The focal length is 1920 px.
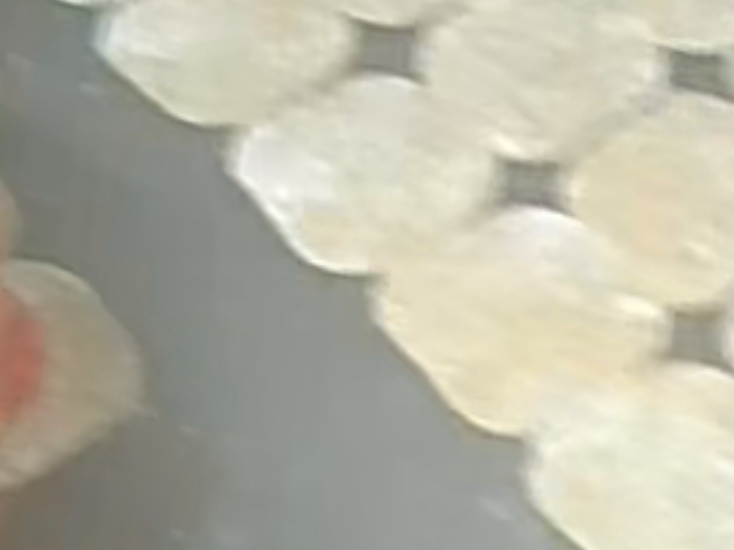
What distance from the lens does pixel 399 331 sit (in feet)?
2.063

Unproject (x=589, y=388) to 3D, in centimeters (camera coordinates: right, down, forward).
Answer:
(7.1, 3.6, 61.4)

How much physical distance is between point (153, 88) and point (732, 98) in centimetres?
21.0

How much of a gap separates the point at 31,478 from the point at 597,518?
0.175m

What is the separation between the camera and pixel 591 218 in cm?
65.3

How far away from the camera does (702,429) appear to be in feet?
1.977

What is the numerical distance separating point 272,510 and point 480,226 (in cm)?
12.7

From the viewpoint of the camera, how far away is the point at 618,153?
67.1cm

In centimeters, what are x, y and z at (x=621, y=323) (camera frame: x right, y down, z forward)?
(8.3, 1.6, 62.8)

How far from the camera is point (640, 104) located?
68.6 centimetres

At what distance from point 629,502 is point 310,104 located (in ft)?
0.643

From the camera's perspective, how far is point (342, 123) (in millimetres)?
687

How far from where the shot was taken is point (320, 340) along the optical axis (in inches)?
24.85

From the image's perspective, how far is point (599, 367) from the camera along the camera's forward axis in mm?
619

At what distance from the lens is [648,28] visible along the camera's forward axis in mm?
706

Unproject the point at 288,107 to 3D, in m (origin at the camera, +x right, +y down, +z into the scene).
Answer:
(-0.028, -0.061, 0.694)
